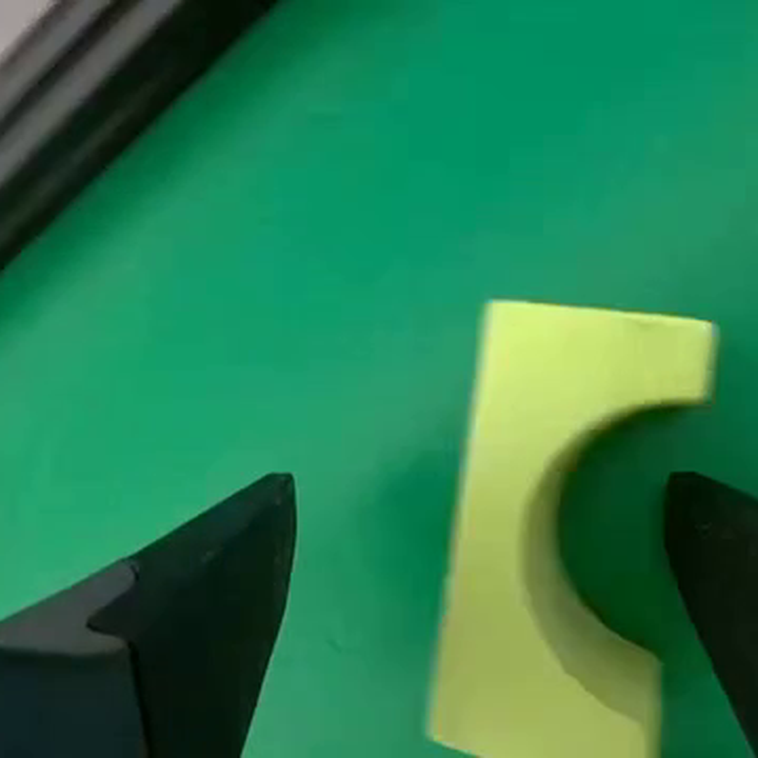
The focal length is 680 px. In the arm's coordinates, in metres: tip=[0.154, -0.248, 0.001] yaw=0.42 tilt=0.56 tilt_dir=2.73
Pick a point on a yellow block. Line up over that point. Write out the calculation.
Yellow block: pixel (502, 527)
Spot straight below the gripper: (483, 496)
Error right in the picture ~ 0.011 m
Error up in the picture ~ 0.000 m
Picture right, in the arm's axes = (cos(yaw), sin(yaw)) = (cos(0.42), sin(0.42)) = (0.913, 0.408)
Picture up, in the arm's axes = (-sin(yaw), cos(yaw)) = (-0.408, 0.913)
Move = error right * picture right + error up * picture up = 0.011 * (0.913, 0.408) + 0.000 * (-0.408, 0.913) = (0.010, 0.004) m
Target = tip + move = (0.154, -0.248) + (0.010, 0.004) = (0.164, -0.244) m
Length of the move = sqrt(0.010**2 + 0.004**2) = 0.011 m
Lined up to begin with (within 0.02 m)? 0.011 < 0.02, so yes
